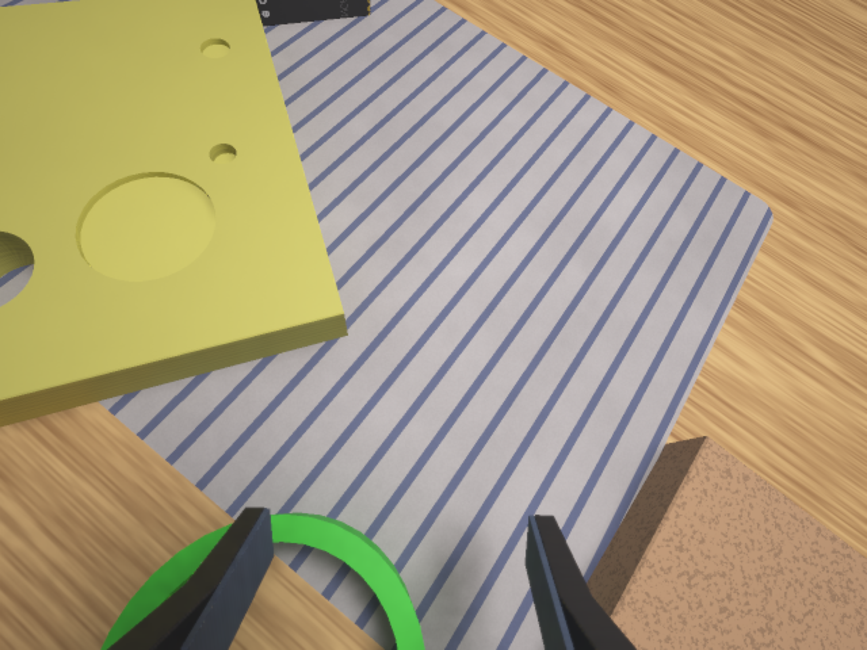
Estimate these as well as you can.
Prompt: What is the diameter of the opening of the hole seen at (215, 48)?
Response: 1.3 centimeters

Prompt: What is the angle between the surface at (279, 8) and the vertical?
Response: 0 deg

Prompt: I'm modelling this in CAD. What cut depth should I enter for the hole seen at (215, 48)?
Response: 0.3 centimeters

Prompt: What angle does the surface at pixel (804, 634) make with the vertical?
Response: 90 deg

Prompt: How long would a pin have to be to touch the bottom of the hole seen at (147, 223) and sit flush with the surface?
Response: 0.3 centimeters

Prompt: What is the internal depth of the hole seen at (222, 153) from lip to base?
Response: 0.6 centimeters

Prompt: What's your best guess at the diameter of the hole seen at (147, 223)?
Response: 4.9 centimeters

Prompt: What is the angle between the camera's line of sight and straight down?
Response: 23 deg

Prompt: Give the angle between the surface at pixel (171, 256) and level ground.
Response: 0 deg

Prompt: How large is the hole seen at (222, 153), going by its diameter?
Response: 1.1 centimeters

